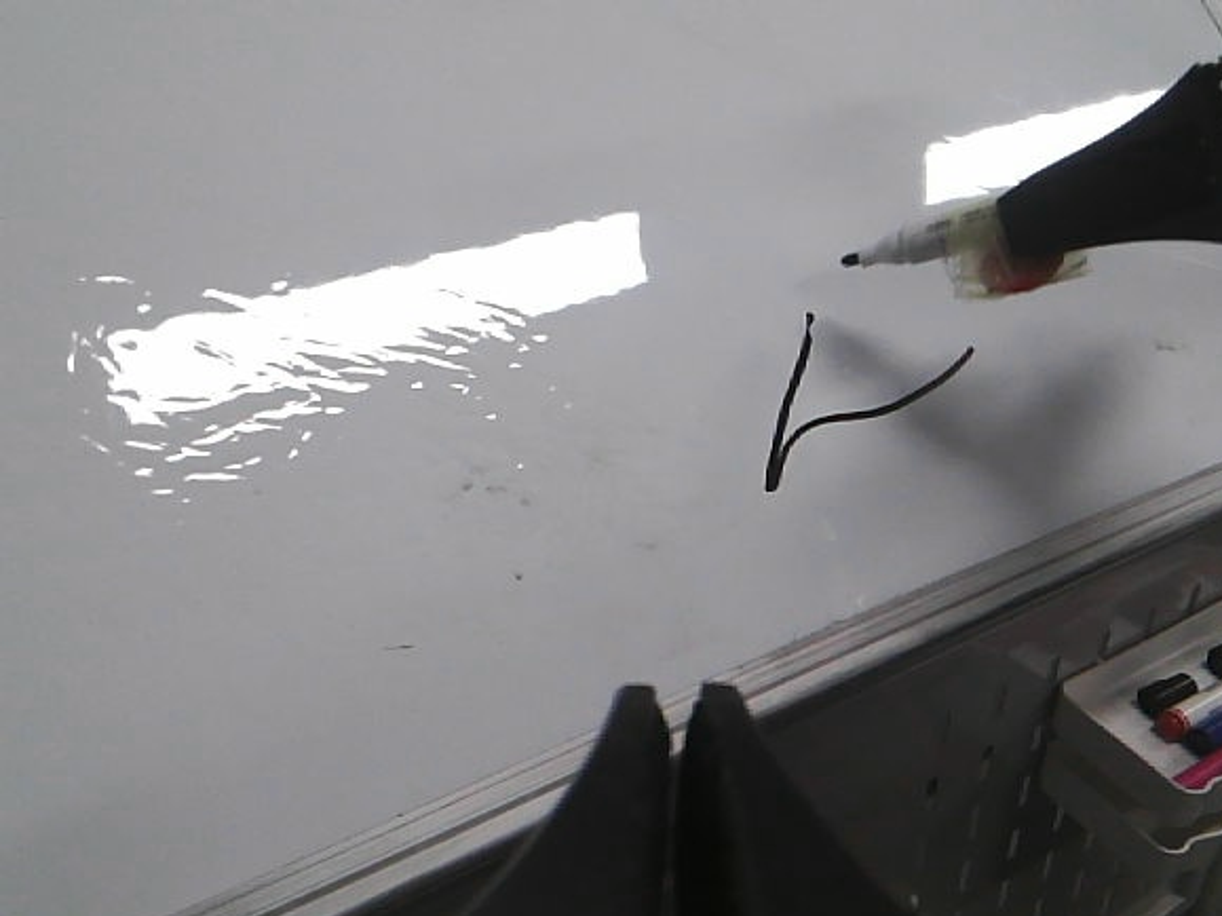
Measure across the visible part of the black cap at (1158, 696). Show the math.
Physical span ≈ 3.3 cm
Edges: (1140, 707), (1189, 678)
Span in the image = √((1189 - 1140)² + (707 - 678)²) = 57 px
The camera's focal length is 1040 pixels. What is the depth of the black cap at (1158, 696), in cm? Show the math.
Distance from the camera = focal length · physical span / span in the image = 1040 · 3.3 / 57 = 60.2 cm
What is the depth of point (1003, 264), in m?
0.357
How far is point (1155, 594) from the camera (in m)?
0.572
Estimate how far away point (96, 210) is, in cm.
31.5
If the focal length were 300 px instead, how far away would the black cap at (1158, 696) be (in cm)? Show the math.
Distance from the camera = focal length · physical span / span in the image = 300 · 3.3 / 57 = 17.4 cm
